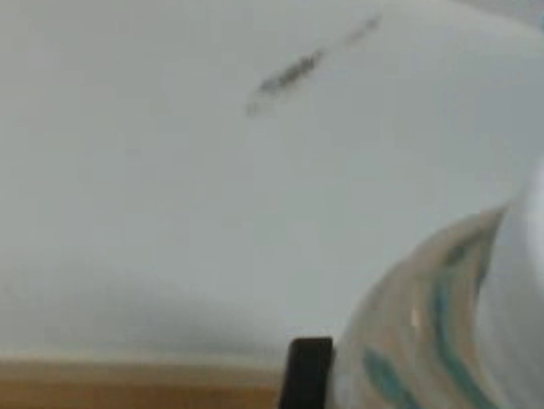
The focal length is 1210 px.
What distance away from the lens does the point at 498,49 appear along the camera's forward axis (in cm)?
36.2

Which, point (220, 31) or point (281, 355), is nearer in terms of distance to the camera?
point (281, 355)

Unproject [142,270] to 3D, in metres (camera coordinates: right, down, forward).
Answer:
(-0.036, 0.019, 0.339)

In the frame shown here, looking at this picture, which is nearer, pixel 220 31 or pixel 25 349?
pixel 25 349

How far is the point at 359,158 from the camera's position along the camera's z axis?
1.148 feet

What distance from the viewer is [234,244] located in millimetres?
341

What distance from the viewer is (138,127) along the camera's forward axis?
353 mm

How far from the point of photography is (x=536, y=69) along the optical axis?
35.9 centimetres

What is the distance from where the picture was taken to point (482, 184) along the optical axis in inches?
13.67

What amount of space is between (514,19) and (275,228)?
0.318 ft

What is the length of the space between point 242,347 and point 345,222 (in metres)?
0.046

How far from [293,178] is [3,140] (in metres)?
0.084

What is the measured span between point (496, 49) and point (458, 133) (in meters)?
0.030

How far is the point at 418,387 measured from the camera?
145 millimetres

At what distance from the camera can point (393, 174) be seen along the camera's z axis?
0.348 meters

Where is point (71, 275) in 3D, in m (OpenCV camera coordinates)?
(-0.056, 0.020, 0.338)

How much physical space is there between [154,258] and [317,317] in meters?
0.048

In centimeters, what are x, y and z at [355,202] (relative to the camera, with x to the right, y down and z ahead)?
(2.4, -0.1, 34.5)

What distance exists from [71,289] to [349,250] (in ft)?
0.256

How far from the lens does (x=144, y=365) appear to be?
0.317 meters
